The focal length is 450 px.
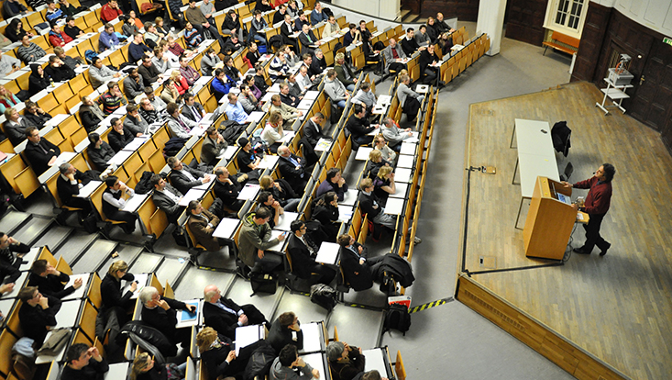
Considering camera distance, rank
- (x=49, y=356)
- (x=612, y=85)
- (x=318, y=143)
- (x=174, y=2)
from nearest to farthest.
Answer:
1. (x=49, y=356)
2. (x=318, y=143)
3. (x=612, y=85)
4. (x=174, y=2)

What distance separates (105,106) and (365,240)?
5.20 metres

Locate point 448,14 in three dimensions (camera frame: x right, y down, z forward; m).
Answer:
(3.87, -6.02, 15.56)

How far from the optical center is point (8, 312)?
4.59 metres

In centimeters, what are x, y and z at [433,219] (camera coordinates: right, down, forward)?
(154, 47, 718)

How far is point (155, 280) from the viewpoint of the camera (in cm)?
521

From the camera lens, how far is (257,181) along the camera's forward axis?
6758 mm

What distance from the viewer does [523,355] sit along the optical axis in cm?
538

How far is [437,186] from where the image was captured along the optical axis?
7875 mm

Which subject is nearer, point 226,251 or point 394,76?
point 226,251

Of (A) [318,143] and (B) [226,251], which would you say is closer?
(B) [226,251]

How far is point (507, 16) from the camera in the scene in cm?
1442

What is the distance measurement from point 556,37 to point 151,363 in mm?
13193

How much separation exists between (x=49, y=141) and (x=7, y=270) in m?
2.51

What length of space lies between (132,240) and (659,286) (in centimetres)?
702

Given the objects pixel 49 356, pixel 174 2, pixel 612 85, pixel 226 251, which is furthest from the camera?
pixel 174 2

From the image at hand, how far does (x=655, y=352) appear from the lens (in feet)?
16.5

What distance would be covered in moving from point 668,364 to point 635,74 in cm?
665

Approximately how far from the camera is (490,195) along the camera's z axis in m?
7.41

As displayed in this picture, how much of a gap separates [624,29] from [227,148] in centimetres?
859

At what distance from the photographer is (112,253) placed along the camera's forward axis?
20.2 ft

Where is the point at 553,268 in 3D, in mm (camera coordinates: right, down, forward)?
(2923, 1055, 6105)

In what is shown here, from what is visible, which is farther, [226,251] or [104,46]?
[104,46]
